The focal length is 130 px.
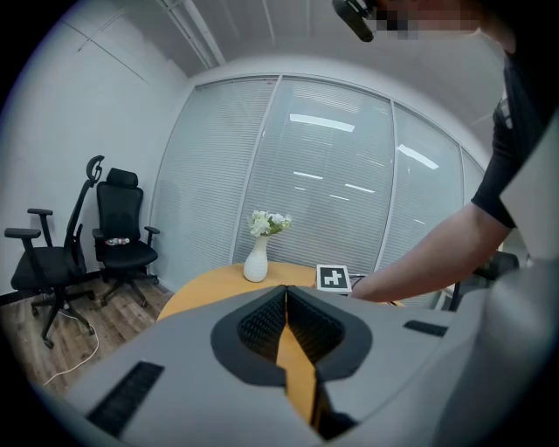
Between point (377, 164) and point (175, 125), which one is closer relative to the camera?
point (377, 164)

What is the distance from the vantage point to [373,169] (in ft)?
2.77

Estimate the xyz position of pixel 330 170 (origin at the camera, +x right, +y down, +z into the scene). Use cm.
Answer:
(36.6, -37.8, 89.0)

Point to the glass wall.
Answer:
(324, 175)

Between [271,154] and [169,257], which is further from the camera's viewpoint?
[169,257]

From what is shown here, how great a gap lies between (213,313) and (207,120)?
157.9cm

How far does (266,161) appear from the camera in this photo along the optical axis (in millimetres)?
946

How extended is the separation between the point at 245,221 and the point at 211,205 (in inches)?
13.09

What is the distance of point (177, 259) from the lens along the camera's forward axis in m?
1.09

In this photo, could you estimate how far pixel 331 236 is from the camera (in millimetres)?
904

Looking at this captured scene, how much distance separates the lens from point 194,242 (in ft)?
3.44

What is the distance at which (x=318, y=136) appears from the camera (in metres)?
0.89

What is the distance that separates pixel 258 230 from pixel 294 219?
0.49 metres

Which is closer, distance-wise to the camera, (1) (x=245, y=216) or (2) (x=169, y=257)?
(1) (x=245, y=216)

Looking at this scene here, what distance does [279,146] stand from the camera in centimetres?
93.0

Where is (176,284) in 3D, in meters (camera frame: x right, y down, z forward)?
(-1.091, 0.653, 1.105)

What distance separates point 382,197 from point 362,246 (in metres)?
0.40

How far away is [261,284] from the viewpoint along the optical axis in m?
0.53
